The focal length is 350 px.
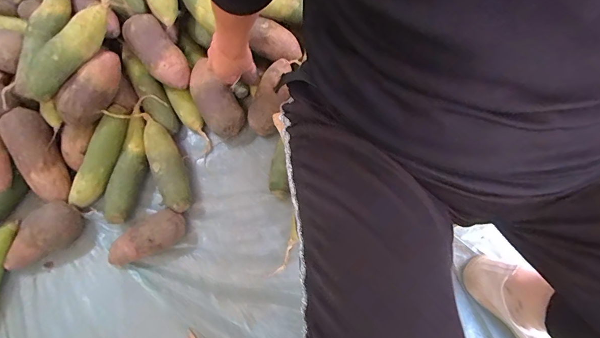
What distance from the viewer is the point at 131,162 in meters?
0.661

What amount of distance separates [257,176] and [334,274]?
44.4 centimetres

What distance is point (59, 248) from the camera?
0.638 m

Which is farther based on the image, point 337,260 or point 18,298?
point 18,298

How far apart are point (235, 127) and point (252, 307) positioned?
1.097ft

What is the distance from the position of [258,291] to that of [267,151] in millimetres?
268

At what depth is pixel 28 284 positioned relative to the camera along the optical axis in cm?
61.0

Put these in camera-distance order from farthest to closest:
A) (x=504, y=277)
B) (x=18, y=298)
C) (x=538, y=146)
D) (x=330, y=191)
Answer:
(x=18, y=298) → (x=504, y=277) → (x=330, y=191) → (x=538, y=146)

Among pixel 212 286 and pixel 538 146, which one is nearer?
pixel 538 146

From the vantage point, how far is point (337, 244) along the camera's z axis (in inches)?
11.04

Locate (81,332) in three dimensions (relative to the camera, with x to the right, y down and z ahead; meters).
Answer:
(-0.374, 0.280, 0.592)

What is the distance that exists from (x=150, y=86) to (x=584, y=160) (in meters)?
0.662

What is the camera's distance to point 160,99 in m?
0.685

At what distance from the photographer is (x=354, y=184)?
29.9 cm

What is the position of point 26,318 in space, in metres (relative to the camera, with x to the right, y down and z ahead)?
(-0.471, 0.257, 0.592)

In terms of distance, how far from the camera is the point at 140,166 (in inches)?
26.41

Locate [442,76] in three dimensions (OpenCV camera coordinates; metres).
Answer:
(0.091, -0.059, 0.229)

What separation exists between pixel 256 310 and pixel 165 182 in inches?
10.81

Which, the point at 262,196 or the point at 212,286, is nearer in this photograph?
the point at 212,286

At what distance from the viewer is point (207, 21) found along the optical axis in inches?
26.28

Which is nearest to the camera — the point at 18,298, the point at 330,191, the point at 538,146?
the point at 538,146

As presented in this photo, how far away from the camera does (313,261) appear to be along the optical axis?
28.0 centimetres

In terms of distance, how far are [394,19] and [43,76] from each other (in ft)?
1.968
